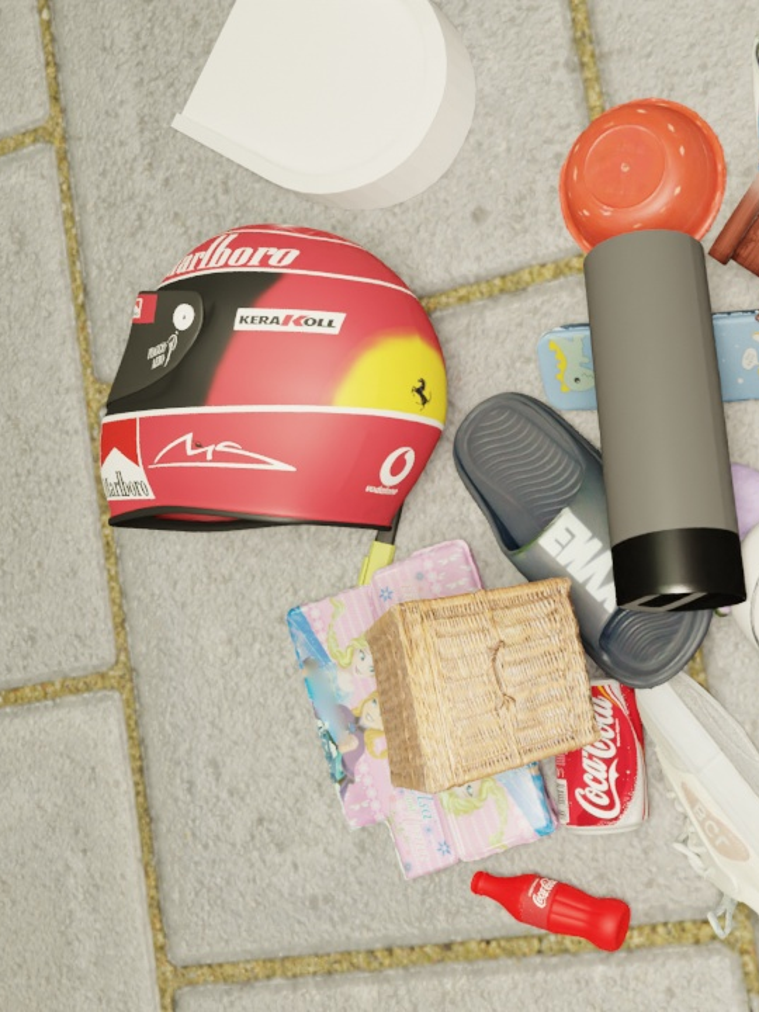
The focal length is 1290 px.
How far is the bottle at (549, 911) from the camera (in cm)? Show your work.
Edges: (472, 877), (628, 930)
Actual size parallel to the image plane ~ 12.0 cm
Apparent size = sqrt((628 - 472)**2 + (930 - 877)**2) = 165 px
Depth = focal length * actual size / apparent size = 1290 * 12.0 / 165 = 93.8 cm
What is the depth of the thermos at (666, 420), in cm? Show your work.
Edges: (642, 231), (683, 610)
Actual size parallel to the image plane ~ 24.8 cm
Apparent size = sqrt((683 - 642)**2 + (610 - 231)**2) = 381 px
Depth = focal length * actual size / apparent size = 1290 * 24.8 / 381 = 84.0 cm
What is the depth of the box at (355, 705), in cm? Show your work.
Edges: (378, 572), (470, 862)
Actual size parallel to the image plane ~ 22.8 cm
Apparent size = sqrt((470 - 378)**2 + (862 - 572)**2) = 304 px
Depth = focal length * actual size / apparent size = 1290 * 22.8 / 304 = 96.8 cm
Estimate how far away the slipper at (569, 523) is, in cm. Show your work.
Edges: (480, 401), (673, 677)
Actual size parallel to the image plane ~ 23.5 cm
Apparent size = sqrt((673 - 480)**2 + (677 - 401)**2) = 337 px
Depth = focal length * actual size / apparent size = 1290 * 23.5 / 337 = 90.0 cm
